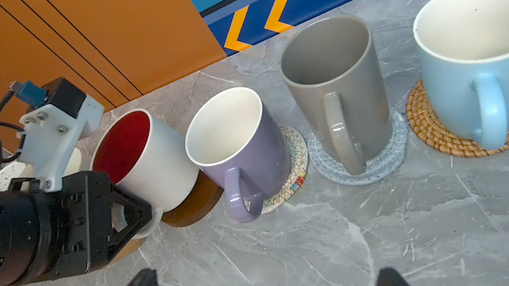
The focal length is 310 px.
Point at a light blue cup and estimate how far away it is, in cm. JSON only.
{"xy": [481, 29], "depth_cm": 25.4}
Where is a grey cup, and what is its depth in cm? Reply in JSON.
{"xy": [329, 66], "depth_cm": 30.2}
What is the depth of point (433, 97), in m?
0.256
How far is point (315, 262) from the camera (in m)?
0.278
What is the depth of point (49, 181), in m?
0.231
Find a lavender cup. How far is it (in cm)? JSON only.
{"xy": [231, 161], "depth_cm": 27.1}
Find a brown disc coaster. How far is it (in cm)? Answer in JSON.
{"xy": [430, 129], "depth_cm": 29.9}
